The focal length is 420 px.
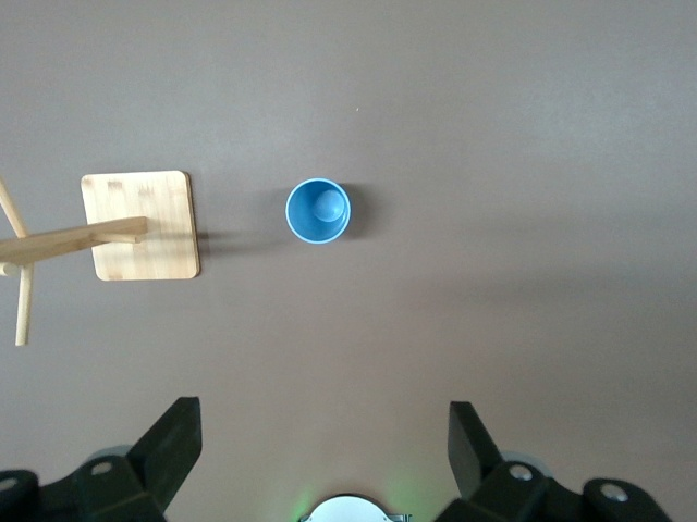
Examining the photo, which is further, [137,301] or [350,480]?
[350,480]

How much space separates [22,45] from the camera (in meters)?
0.59

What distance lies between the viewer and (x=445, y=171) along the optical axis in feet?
1.95

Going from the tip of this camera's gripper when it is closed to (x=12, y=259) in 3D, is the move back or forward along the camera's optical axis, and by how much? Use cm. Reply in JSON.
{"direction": "forward", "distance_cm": 21.4}

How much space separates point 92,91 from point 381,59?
415 millimetres

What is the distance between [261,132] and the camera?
59.7 centimetres

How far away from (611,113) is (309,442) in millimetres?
666

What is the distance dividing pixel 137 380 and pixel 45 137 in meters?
0.40

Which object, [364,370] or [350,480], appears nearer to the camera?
[364,370]

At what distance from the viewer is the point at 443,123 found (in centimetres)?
58.1

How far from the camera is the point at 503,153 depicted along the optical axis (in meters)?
0.58

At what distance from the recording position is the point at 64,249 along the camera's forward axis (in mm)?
451

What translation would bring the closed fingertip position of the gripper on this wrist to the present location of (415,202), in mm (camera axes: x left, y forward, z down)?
(-101, 441, -152)

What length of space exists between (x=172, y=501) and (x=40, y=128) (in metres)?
0.65

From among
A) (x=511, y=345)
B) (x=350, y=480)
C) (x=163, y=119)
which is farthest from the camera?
(x=350, y=480)

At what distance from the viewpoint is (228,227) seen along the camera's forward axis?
63.0 cm

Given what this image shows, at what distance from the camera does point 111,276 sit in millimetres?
647

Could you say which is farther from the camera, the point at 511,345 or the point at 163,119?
the point at 511,345

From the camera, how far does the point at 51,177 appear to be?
629 millimetres

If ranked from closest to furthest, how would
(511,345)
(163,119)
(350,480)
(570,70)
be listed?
(570,70), (163,119), (511,345), (350,480)

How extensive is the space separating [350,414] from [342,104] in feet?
1.56

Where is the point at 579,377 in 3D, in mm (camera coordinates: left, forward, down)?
(-351, 646, 173)

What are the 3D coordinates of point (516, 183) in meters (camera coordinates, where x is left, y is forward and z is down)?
(-0.232, 0.591, -0.116)

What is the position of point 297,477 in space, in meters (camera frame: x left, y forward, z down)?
(0.092, 0.714, 0.362)

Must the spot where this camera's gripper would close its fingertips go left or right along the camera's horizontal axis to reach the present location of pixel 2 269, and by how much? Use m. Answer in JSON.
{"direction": "left", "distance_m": 0.291}

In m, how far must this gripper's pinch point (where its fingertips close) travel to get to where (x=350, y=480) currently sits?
0.62

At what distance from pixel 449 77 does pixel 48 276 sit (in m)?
0.68
